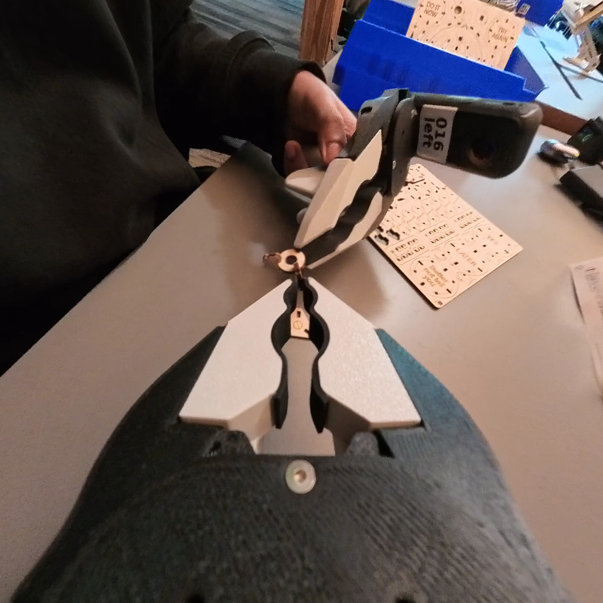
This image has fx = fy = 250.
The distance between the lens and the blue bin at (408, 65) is 0.365 metres.
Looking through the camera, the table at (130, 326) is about 0.187 metres away.
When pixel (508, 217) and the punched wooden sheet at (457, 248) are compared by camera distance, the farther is pixel (508, 217).
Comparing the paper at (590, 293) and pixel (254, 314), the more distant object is the paper at (590, 293).
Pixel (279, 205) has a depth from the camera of 0.283 metres.
